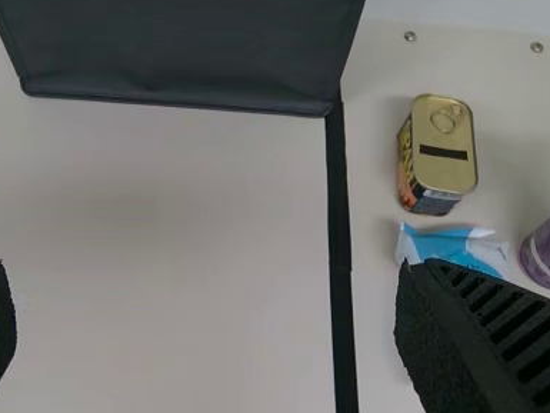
pixel column 80, row 245 distance to camera: 45.6 cm
the blue-white packet seen at column 455, row 247 camera range: 44.4 cm
direct distance the black strip seen at column 346, row 329–the blue-white packet seen at column 455, row 247: 10.6 cm
pixel column 150, row 316 z distance from camera: 43.4 cm
